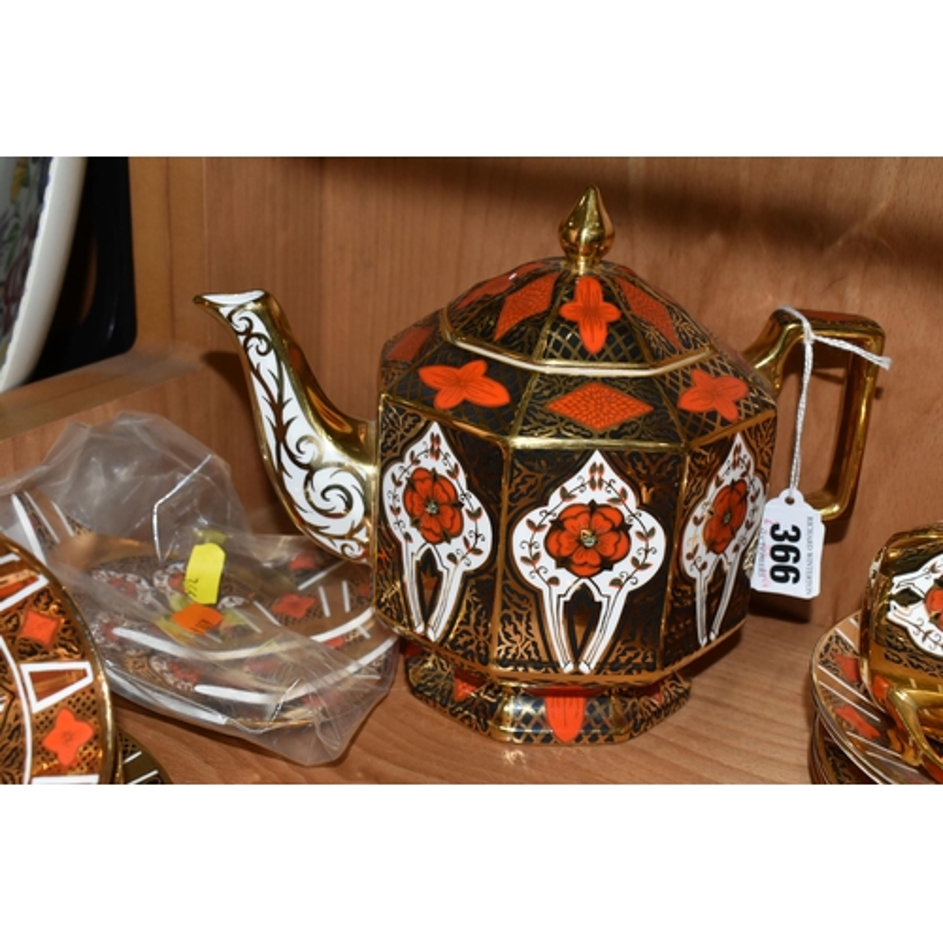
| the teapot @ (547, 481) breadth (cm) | 20.0 |
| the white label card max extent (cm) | 3.8 |
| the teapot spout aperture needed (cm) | 4.2 |
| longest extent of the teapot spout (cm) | 10.7 |
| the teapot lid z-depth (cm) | 64.0 |
